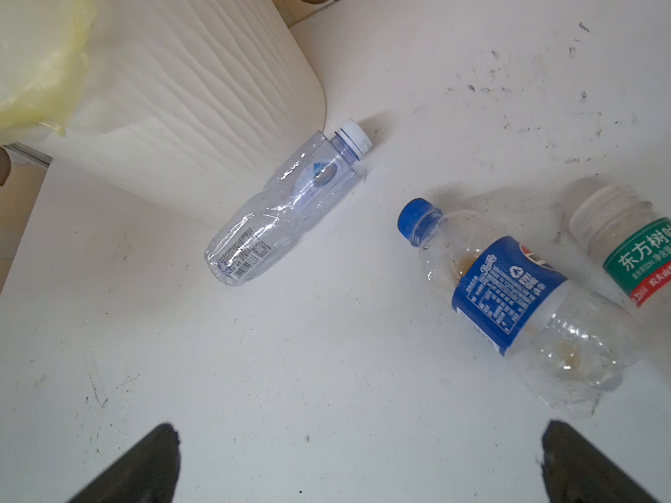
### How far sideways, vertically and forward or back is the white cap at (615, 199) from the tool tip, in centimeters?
14.6 centimetres right; 1.4 centimetres up; 13.5 centimetres forward

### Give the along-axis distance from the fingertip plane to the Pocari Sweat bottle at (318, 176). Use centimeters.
24.5 centimetres

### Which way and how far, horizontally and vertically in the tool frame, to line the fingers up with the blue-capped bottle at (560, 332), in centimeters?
10.2 centimetres right; 3.4 centimetres down

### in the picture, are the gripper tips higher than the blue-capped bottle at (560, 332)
no

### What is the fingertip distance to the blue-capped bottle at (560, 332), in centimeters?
13.6 centimetres

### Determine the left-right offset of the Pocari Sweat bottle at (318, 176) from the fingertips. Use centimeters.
3.7 centimetres left

